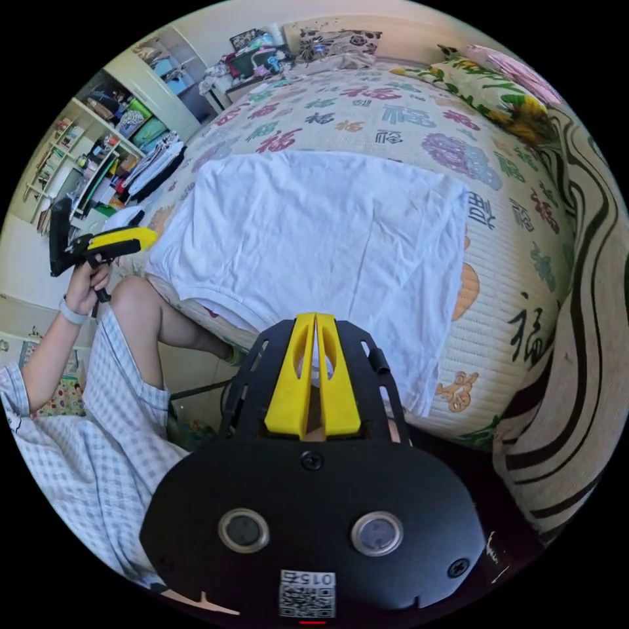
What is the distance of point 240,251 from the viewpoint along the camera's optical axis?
0.255m

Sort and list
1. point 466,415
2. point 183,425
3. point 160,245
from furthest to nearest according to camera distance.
point 183,425
point 160,245
point 466,415

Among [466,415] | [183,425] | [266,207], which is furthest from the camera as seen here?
[183,425]

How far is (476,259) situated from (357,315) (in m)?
0.184

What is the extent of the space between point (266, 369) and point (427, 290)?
0.622 ft

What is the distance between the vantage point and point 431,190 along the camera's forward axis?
0.665 feet

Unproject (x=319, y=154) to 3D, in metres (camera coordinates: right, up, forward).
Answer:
(0.004, 0.296, 0.254)

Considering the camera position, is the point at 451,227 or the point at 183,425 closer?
the point at 451,227

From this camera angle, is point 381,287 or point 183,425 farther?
point 183,425

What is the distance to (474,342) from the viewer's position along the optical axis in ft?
0.563

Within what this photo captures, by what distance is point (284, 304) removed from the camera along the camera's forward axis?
0.734ft

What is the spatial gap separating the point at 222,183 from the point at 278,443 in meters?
0.471

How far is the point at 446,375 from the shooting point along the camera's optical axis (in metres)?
0.175

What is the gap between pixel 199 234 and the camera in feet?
0.974

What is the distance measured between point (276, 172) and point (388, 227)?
236 millimetres

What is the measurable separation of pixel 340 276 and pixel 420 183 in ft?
0.666

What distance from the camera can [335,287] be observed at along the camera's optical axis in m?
0.210

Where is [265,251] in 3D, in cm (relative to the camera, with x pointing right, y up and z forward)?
(-7.3, 9.6, 24.3)

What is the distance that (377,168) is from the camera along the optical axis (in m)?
0.228

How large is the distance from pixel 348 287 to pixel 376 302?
0.117ft

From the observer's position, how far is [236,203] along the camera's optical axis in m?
0.285

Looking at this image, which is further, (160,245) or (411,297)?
(160,245)

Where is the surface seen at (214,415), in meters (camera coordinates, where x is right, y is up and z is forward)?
(-0.483, -0.448, 0.723)
